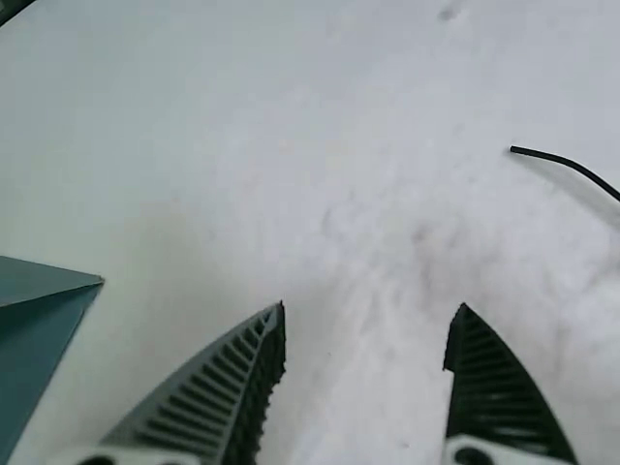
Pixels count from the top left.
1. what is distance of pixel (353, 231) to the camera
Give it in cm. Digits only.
23.1
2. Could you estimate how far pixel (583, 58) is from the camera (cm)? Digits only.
27.8
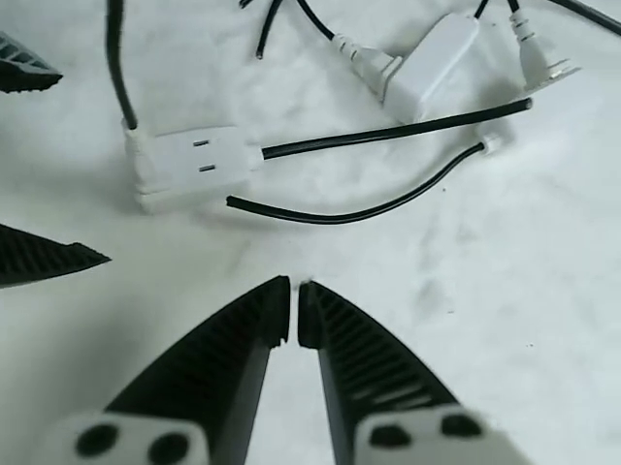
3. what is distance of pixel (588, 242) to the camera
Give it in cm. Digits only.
21.9
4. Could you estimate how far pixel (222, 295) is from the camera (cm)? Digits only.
19.4
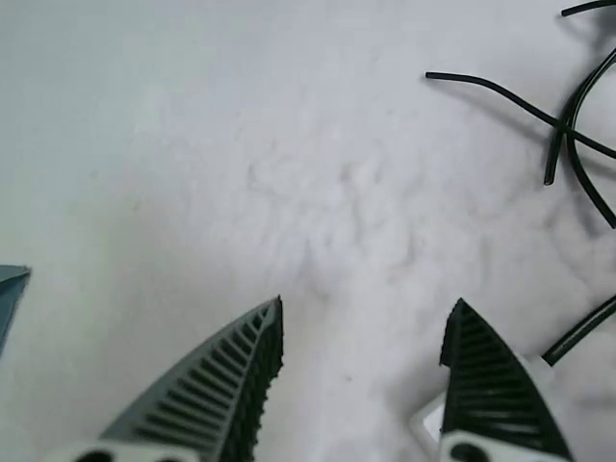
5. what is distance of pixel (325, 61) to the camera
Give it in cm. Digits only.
25.8
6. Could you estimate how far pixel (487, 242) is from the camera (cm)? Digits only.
19.8
